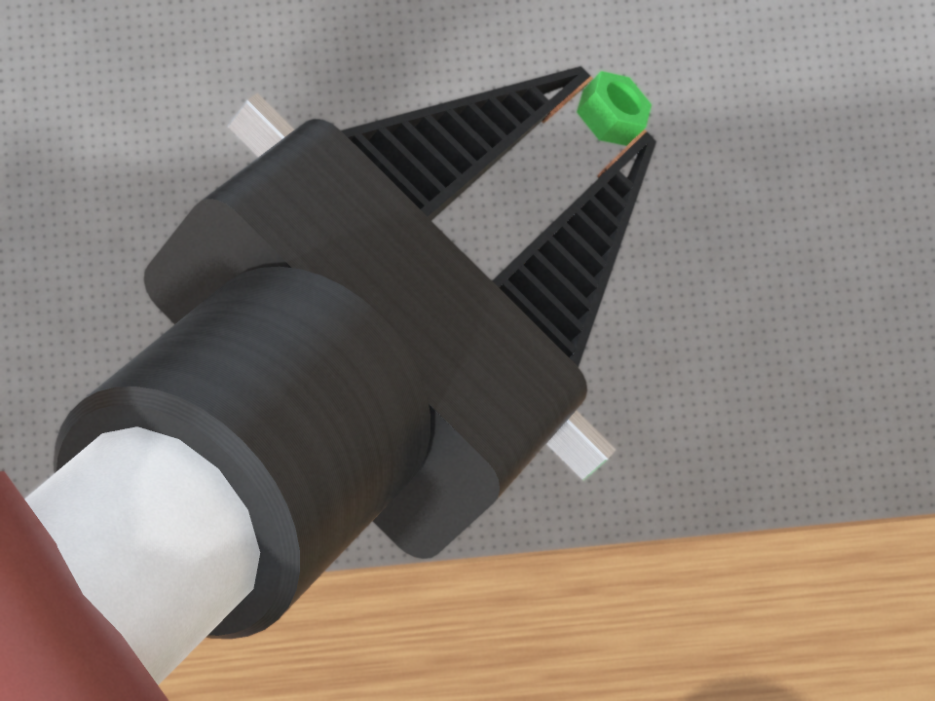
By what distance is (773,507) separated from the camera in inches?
71.30

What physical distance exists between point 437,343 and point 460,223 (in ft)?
4.21

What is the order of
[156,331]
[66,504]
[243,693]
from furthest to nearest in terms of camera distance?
[156,331], [243,693], [66,504]

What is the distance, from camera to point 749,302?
1840mm

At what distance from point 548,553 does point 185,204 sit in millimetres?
1008

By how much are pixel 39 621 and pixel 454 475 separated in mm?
142

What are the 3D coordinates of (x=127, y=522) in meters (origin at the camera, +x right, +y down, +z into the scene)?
(-0.071, 0.036, 0.486)

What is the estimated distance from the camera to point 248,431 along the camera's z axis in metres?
0.51

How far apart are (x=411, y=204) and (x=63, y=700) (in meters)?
0.19

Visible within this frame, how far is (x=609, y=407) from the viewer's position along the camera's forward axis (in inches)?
71.90

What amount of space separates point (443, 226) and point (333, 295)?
1309 mm

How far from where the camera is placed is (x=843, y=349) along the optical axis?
6.011 ft

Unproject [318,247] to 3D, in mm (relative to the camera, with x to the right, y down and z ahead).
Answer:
(-36, -25, 568)

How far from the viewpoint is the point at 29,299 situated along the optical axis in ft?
6.06

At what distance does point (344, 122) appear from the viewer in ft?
6.13

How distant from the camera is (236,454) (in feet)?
1.65

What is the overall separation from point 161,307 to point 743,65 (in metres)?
1.34

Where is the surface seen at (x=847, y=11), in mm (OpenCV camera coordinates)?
(308, -275, 1881)

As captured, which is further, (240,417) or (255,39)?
(255,39)

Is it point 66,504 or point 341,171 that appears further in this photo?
point 341,171

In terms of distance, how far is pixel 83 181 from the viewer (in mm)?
1863

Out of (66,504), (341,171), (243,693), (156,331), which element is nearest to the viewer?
(66,504)

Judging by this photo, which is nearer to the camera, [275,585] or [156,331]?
[275,585]
